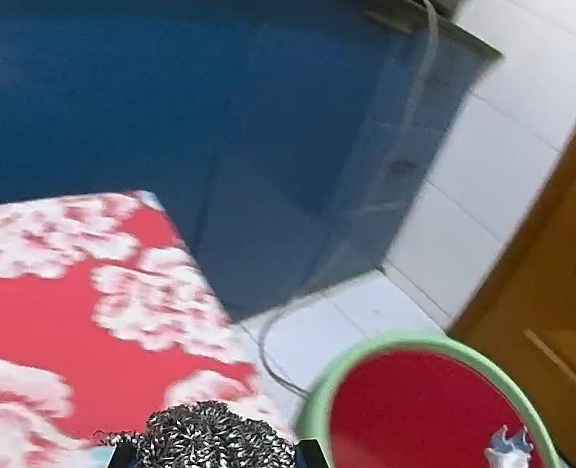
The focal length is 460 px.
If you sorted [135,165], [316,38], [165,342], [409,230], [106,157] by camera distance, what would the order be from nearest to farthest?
1. [165,342]
2. [106,157]
3. [135,165]
4. [316,38]
5. [409,230]

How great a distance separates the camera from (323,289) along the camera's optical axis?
4.119 ft

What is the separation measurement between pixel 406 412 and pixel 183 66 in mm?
476

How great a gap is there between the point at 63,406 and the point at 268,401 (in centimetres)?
11.5

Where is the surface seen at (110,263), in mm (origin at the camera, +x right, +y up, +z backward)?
(-123, -18, -302)

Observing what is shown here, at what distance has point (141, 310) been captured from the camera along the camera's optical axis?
0.275 meters

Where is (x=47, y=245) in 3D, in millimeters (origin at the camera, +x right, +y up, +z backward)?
(-171, -2, -296)

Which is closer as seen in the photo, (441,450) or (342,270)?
(441,450)

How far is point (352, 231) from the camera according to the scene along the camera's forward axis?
3.786ft

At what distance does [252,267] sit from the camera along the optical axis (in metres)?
0.944

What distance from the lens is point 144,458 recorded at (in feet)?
0.293

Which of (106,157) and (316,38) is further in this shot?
(316,38)

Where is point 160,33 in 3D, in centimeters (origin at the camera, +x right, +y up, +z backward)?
(-14.2, 24.8, -50.0)

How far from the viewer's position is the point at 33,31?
39.0 centimetres

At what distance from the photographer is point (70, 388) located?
21.1cm

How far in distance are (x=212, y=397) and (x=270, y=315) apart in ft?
2.924

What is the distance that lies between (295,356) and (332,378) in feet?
2.490

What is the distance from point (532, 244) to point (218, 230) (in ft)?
2.555

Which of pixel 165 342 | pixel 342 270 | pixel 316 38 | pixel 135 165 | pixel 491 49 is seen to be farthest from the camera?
pixel 342 270

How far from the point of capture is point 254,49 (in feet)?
2.007

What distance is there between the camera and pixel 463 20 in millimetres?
1107

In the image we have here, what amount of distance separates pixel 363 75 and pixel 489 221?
616mm

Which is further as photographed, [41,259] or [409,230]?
[409,230]
